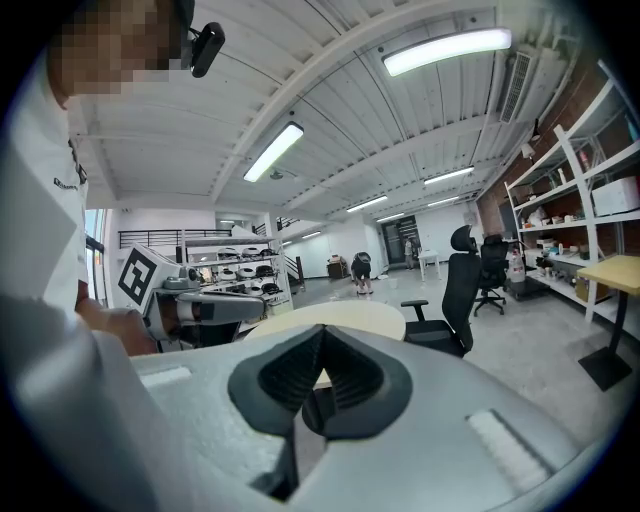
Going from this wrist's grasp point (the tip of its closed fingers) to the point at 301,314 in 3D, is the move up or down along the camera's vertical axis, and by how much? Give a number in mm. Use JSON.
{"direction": "down", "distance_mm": 447}

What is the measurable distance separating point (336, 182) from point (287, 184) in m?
1.013

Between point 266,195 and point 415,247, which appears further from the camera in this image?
point 415,247

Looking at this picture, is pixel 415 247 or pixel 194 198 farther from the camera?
pixel 415 247

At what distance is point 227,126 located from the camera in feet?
4.086

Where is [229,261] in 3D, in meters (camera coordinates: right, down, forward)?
(-1.628, 0.189, 2.303)

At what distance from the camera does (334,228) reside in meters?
5.134

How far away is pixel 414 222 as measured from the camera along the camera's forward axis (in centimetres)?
488.5

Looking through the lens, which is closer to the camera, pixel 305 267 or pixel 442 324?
pixel 442 324

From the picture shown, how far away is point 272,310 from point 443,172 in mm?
5209

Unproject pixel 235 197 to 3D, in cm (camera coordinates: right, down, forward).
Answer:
(-195.5, -115.4, 289.8)

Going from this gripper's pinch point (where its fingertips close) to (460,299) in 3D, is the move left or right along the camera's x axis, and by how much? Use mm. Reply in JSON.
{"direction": "right", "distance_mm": 836}

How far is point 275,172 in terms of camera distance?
194.5cm

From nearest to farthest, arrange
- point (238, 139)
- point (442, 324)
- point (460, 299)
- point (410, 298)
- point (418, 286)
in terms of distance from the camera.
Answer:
1. point (460, 299)
2. point (442, 324)
3. point (238, 139)
4. point (410, 298)
5. point (418, 286)

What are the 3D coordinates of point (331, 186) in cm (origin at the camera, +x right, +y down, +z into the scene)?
(13.2, -135.1, 303.4)

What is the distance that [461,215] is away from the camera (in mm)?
4163

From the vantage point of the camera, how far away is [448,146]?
2.022 meters

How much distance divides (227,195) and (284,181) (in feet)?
4.101

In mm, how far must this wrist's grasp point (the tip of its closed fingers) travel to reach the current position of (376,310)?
978

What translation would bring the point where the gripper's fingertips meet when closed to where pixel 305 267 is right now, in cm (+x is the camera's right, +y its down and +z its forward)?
(-72.8, 58.5, 543.0)

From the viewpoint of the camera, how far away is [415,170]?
2.951 m

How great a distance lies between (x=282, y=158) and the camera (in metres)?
2.099

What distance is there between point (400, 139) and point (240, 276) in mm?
3591

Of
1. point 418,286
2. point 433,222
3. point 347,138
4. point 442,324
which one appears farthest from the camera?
point 433,222

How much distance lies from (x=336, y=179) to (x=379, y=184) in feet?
4.400

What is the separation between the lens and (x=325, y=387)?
0.380 meters

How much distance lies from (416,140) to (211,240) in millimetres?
3734
